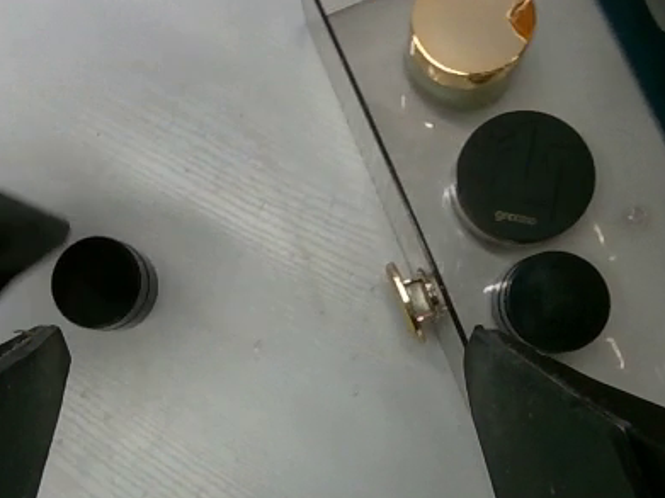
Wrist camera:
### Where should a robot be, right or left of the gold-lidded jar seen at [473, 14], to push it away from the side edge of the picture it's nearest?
Right

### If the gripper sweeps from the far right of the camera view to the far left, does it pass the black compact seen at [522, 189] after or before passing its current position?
Before

